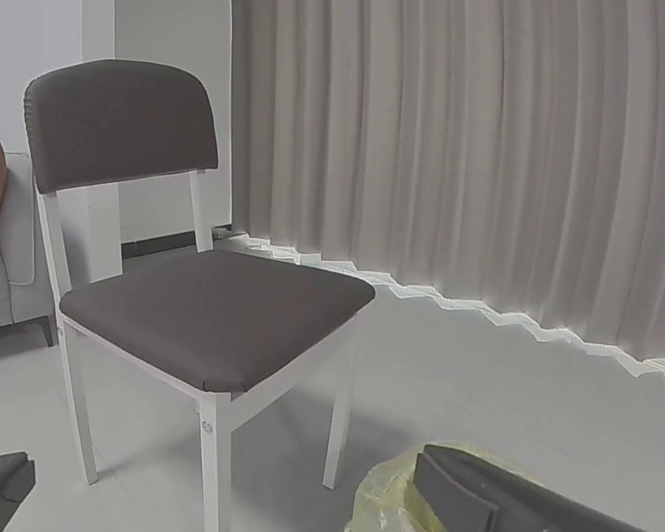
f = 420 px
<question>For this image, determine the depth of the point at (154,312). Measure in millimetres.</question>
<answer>512 mm</answer>
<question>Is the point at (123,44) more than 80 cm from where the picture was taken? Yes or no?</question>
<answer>Yes</answer>
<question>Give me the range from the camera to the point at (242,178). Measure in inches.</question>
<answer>98.1 in</answer>
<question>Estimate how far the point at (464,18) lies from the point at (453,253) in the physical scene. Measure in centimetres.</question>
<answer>94.5 cm</answer>
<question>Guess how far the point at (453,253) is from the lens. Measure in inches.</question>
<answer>70.8 in</answer>
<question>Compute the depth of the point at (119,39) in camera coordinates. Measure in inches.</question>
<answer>68.1 in</answer>
